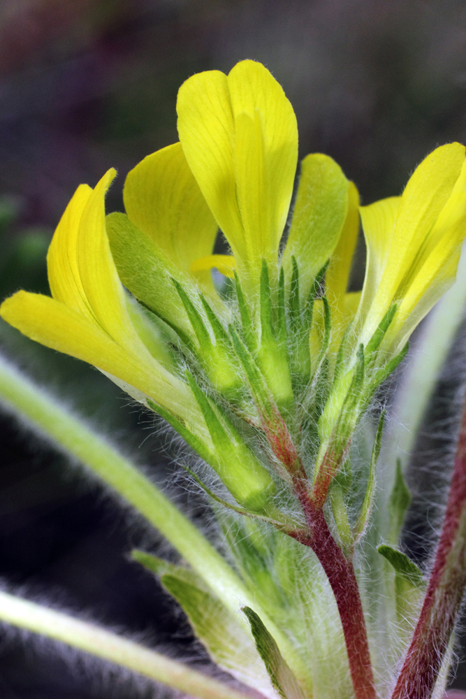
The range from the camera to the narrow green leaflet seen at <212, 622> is 6.8 cm.
